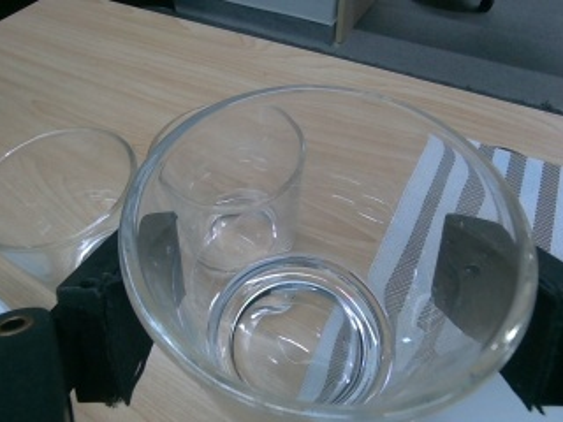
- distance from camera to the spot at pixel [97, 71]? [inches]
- I'd estimate 14.5 inches.
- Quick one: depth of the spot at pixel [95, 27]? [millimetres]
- I'd estimate 419 millimetres.
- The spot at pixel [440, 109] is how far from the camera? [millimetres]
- Its depth is about 323 millimetres.
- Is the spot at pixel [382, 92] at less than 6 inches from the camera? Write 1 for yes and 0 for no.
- 0
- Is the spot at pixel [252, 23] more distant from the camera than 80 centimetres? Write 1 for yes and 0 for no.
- 1
